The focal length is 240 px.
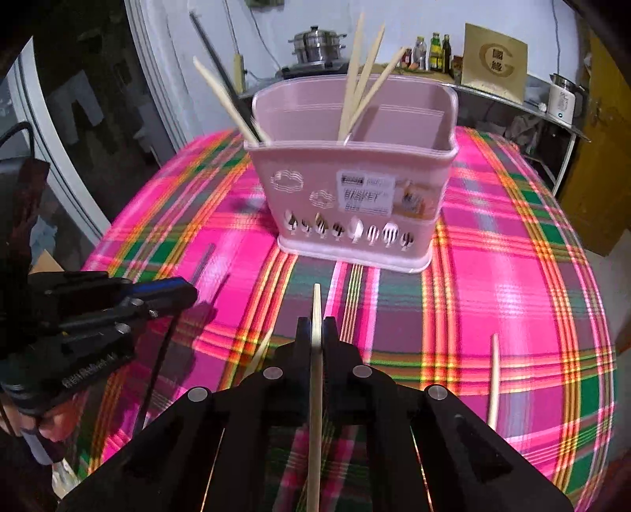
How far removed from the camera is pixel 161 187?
1.268ft

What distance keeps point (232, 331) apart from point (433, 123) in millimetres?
222

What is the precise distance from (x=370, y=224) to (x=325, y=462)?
6.76 inches

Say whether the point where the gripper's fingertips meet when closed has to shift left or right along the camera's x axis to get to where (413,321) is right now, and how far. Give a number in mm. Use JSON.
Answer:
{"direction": "right", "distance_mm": 73}

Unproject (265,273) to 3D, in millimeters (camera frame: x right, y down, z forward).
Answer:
(-44, 9, 217)

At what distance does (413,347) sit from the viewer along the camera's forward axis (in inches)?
6.12

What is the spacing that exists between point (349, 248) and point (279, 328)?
8.8 centimetres

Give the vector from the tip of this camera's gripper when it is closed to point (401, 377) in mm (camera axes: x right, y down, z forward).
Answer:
(58, 40, 15)

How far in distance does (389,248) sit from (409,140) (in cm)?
8.8

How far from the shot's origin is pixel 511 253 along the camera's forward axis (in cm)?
18.5

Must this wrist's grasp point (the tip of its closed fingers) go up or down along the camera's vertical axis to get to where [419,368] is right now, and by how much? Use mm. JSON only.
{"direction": "down", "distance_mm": 36}

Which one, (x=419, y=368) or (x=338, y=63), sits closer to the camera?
(x=419, y=368)

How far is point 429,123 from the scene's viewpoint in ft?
0.447

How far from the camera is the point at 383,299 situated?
0.604ft

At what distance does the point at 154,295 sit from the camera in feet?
0.408

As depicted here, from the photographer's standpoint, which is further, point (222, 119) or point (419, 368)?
point (222, 119)

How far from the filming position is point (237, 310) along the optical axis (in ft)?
0.649

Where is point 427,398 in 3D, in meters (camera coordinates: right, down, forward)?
(0.036, 0.042, 0.062)

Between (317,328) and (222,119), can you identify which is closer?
(317,328)

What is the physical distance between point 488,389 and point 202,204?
381 millimetres

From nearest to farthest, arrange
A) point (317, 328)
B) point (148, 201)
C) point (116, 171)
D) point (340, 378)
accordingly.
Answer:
point (340, 378) → point (317, 328) → point (148, 201) → point (116, 171)

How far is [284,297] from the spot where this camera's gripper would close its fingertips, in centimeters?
7.5

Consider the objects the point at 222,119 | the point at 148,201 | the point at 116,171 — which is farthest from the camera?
the point at 116,171

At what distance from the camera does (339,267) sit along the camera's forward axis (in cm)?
20.9

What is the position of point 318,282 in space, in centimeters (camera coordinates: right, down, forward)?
(0.3, 1.6, 20.3)

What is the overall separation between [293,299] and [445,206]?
0.194m

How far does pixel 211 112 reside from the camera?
37.35 inches
